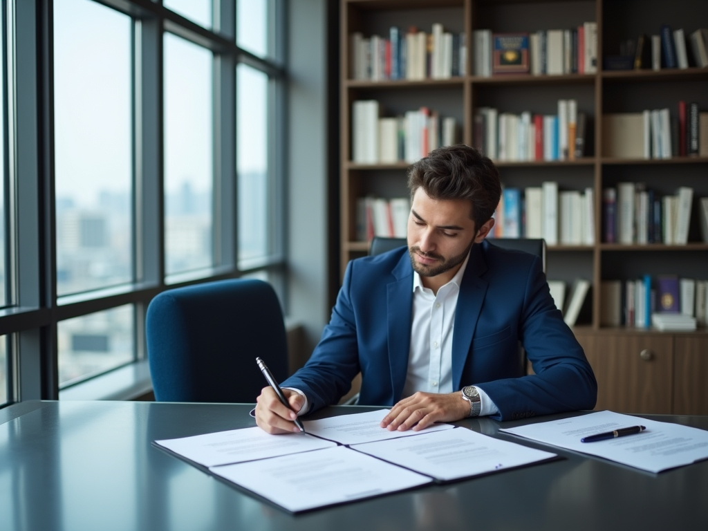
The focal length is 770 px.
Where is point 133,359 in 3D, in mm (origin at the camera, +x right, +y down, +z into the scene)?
(-914, 389, 3209)

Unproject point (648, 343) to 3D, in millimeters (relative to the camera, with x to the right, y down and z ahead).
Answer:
(1492, 394, 3912)

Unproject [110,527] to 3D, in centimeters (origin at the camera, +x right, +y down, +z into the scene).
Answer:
(-33, 35, 104)

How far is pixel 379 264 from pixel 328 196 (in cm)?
245

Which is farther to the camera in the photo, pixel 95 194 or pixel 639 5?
pixel 639 5

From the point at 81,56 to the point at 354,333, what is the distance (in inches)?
59.0

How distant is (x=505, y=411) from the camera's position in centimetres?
157

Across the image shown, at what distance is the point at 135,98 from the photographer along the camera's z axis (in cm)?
313

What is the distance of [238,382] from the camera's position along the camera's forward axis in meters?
2.11

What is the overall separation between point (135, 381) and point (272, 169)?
6.36ft

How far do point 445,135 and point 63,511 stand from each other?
3.44 metres

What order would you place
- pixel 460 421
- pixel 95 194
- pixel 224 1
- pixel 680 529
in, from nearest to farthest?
pixel 680 529 → pixel 460 421 → pixel 95 194 → pixel 224 1

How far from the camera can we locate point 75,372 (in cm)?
280

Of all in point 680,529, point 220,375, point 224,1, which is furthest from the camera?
point 224,1

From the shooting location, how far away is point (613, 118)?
412 cm

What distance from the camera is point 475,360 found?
2.05 m

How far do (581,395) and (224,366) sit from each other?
0.92 metres

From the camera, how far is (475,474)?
1216 mm

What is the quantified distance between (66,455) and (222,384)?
72cm

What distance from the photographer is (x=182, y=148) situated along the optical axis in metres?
3.50

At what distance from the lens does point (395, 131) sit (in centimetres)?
428

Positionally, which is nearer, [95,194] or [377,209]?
[95,194]

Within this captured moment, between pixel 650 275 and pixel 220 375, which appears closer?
pixel 220 375
